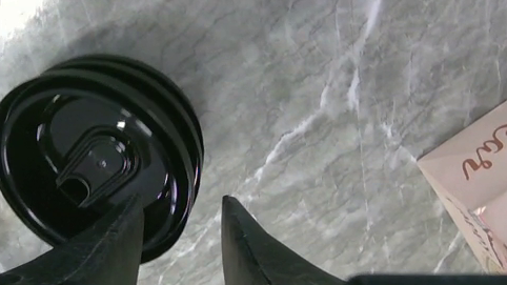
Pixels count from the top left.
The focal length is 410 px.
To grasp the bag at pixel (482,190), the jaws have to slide right.
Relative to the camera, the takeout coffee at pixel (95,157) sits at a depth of seven inches.
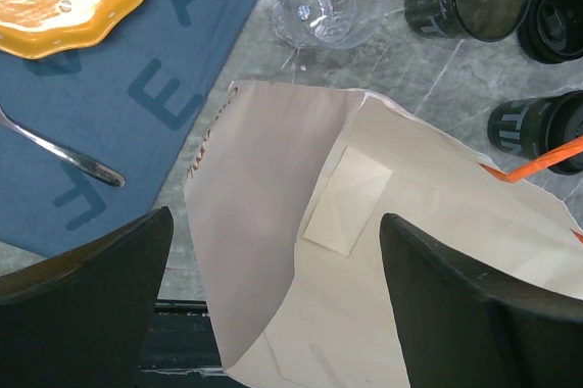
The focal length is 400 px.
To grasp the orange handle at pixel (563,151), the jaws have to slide right.
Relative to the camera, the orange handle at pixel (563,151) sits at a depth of six inches.
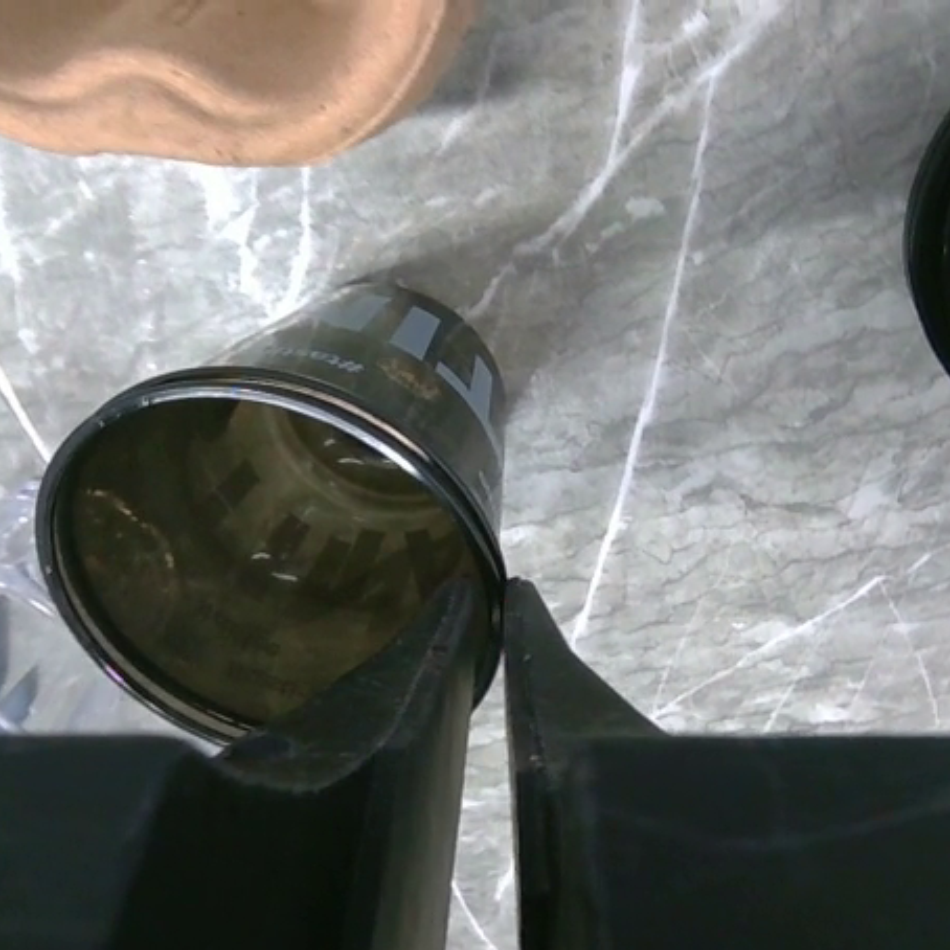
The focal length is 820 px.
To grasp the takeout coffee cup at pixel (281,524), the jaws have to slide left.
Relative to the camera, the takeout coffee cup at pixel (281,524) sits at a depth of eight inches.
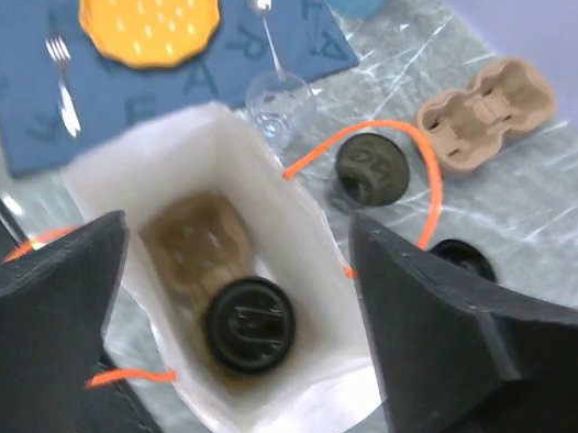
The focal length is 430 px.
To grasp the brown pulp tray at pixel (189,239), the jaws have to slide left.
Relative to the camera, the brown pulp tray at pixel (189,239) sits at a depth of twenty-one inches.
